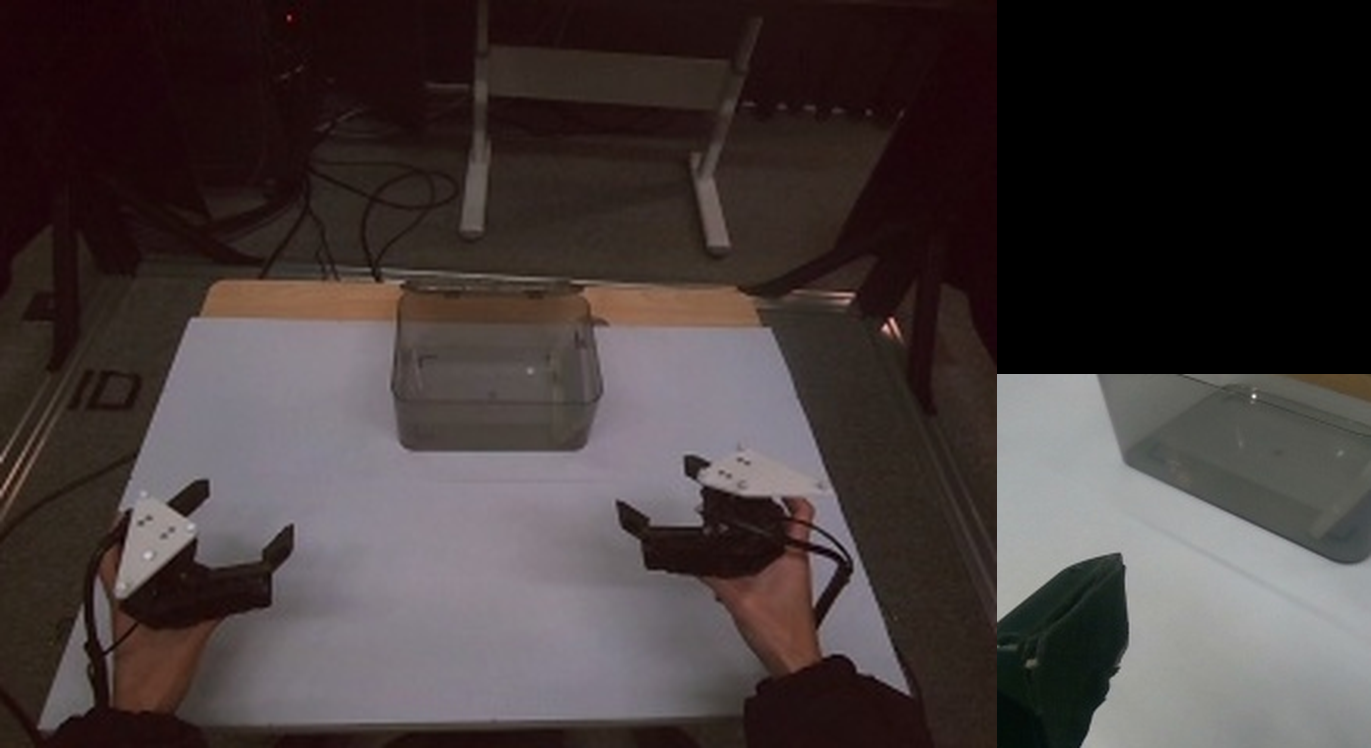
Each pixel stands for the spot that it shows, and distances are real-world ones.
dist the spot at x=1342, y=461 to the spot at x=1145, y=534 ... 150 mm
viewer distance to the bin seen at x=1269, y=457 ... 248 mm
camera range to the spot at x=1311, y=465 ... 230 mm
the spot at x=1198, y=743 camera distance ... 212 mm
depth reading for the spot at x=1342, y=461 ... 213 mm
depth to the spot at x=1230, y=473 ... 284 mm
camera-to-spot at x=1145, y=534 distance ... 312 mm
